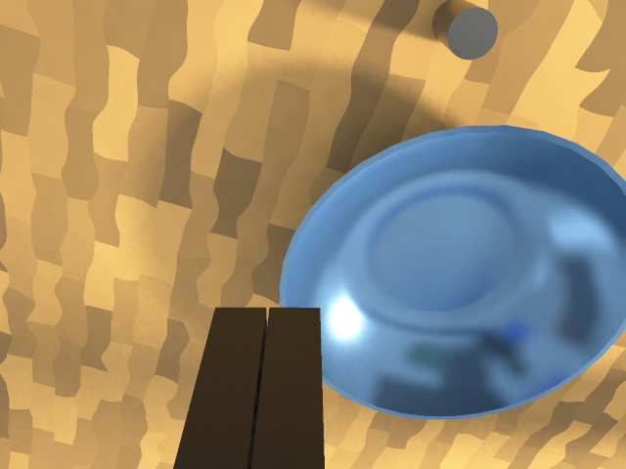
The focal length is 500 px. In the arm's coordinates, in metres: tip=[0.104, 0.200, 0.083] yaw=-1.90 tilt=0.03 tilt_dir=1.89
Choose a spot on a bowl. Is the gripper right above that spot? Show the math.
Bowl: pixel (464, 271)
Going straight down, the gripper lands at: (294, 142)
Error right in the image ~ 0.094 m
Error up in the image ~ -0.072 m
Image right, in the arm's axes = (cos(yaw), sin(yaw)) = (cos(-1.90), sin(-1.90)) = (-0.323, -0.946)
Image up, in the arm's axes = (-sin(yaw), cos(yaw)) = (0.946, -0.323)
Move = error right * image right + error up * image up = 0.094 * (-0.323, -0.946) + (-0.072) * (0.946, -0.323) = (-0.098, -0.066) m
New position = tip + move = (0.104, 0.200) + (-0.098, -0.066) = (0.006, 0.134) m
Length of the move = sqrt((-0.098)**2 + (-0.066)**2) = 0.118 m
Lined up (within 0.02 m)? 0.118 >= 0.02, so no
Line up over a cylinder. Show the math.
Cylinder: pixel (465, 28)
Going straight down, the gripper lands at: (294, 142)
Error right in the image ~ 0.067 m
Error up in the image ~ 0.059 m
Image right, in the arm's axes = (cos(yaw), sin(yaw)) = (cos(-1.90), sin(-1.90)) = (-0.323, -0.946)
Image up, in the arm's axes = (-sin(yaw), cos(yaw)) = (0.946, -0.323)
Move = error right * image right + error up * image up = 0.067 * (-0.323, -0.946) + 0.059 * (0.946, -0.323) = (0.034, -0.082) m
New position = tip + move = (0.104, 0.200) + (0.034, -0.082) = (0.138, 0.118) m
Length of the move = sqrt(0.034**2 + (-0.082)**2) = 0.089 m
Lined up already (within 0.02 m)? 0.089 >= 0.02, so no
